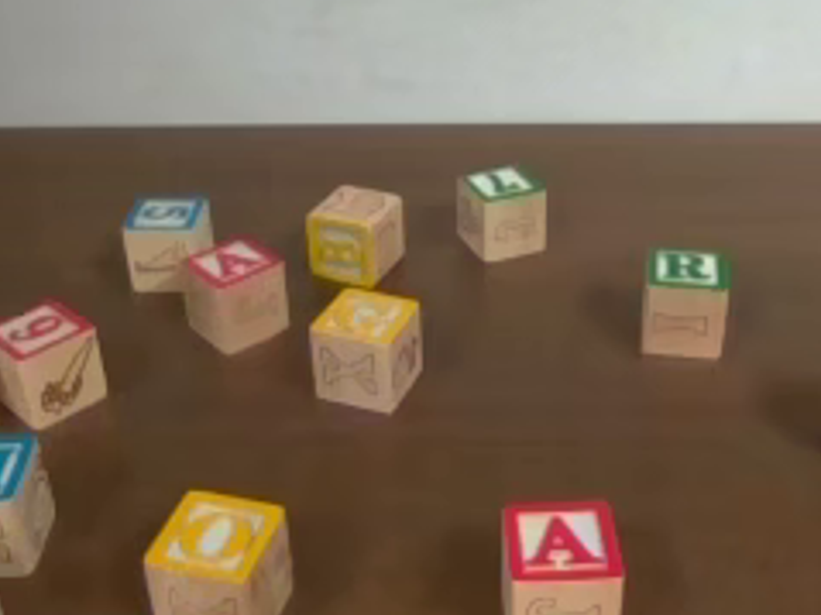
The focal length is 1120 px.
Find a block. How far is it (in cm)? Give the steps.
Position in the image: (558, 534)
Endpoints: (503, 580), (623, 580)
Apparent size = 623 - 503 = 120 px
Actual size ≈ 3.2 cm
Distance from the camera = focal length * actual size / apparent size = 1120 * 3.2 / 120 = 29.9 cm
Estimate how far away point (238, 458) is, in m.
0.38
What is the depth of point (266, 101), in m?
0.61
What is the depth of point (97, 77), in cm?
60.8
